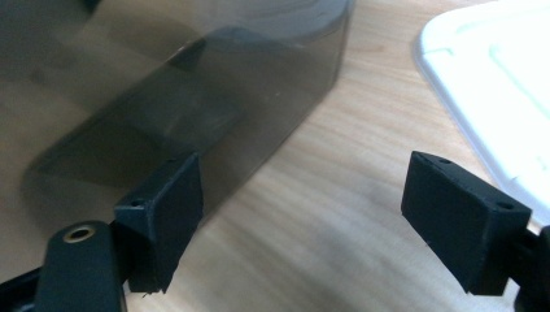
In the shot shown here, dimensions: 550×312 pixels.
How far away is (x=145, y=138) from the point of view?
0.180 m

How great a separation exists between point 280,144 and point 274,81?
0.055 m

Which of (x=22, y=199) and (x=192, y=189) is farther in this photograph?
(x=22, y=199)

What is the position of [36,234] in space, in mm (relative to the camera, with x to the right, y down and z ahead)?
(-121, 40, 143)

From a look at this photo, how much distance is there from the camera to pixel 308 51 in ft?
0.685

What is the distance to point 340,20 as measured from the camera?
227 millimetres

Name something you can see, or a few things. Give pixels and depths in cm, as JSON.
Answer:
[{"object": "box", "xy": [195, 83], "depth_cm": 20.4}, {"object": "white lid", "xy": [498, 83], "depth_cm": 17.0}]

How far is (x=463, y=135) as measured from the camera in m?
0.153

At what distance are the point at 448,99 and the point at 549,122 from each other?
1.98 inches

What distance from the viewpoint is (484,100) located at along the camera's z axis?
162 millimetres

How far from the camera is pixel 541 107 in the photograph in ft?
0.514

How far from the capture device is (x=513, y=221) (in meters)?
0.063

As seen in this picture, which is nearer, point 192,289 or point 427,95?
point 192,289

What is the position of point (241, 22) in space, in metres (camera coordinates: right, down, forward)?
(-0.028, -0.113, 0.240)

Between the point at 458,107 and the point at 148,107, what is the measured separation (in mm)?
195

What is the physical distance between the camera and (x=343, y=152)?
0.156m

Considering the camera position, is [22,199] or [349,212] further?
[22,199]
